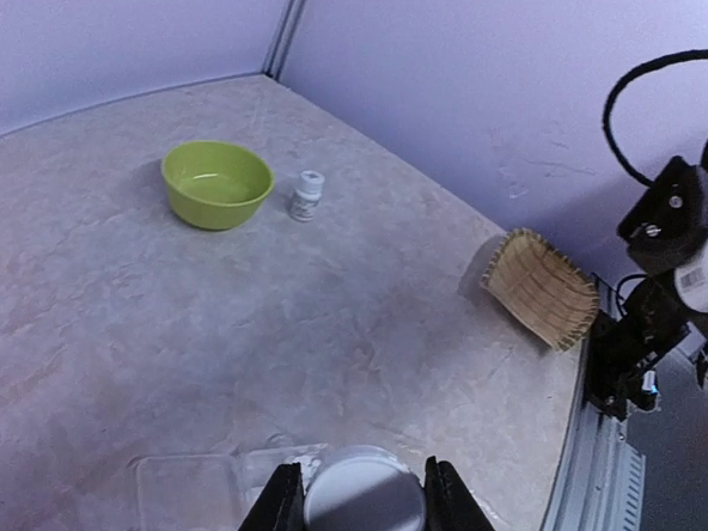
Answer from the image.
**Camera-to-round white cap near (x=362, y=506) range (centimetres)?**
8.3cm.

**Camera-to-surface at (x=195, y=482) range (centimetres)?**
23.4cm.

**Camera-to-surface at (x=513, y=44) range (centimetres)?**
57.7cm.

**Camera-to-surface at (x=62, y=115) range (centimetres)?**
46.7cm.

